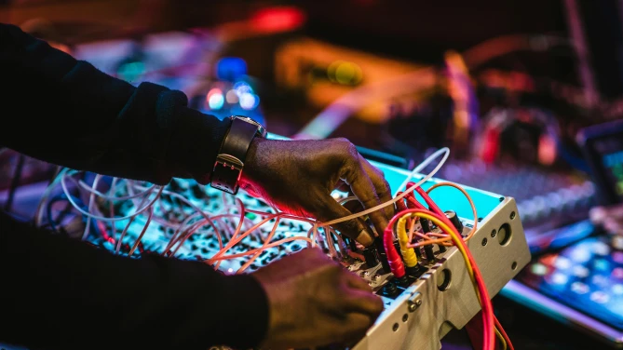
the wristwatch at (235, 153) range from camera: 82.6 cm.
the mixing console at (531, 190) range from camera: 123.8 cm.
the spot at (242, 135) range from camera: 82.9 cm.
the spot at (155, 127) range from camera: 83.3 cm.
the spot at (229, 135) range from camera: 82.9 cm.
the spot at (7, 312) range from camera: 63.3 cm.
